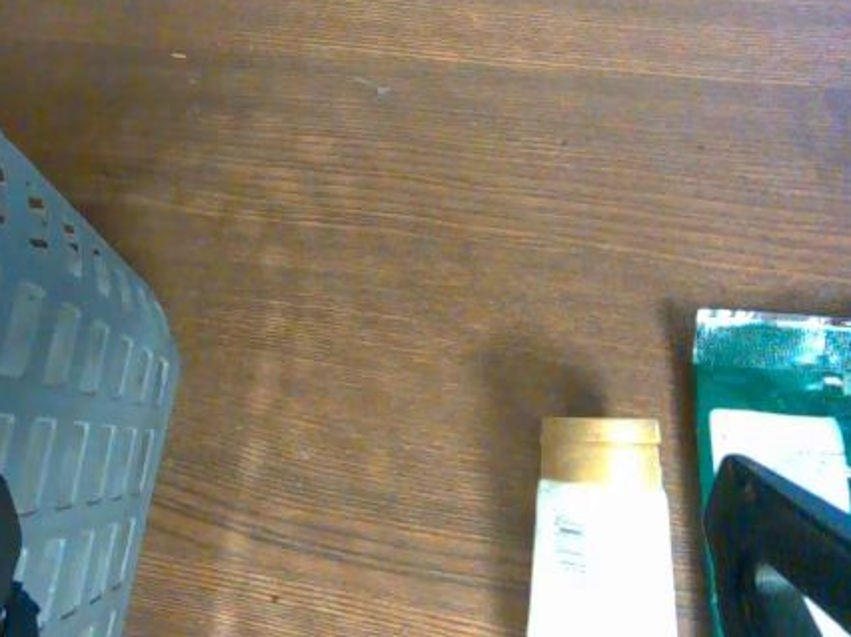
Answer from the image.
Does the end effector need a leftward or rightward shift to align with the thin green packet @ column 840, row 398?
Right.

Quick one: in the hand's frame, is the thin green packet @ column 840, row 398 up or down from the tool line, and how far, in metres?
0.097 m down.

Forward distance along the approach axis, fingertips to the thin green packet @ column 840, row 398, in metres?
0.158 m.

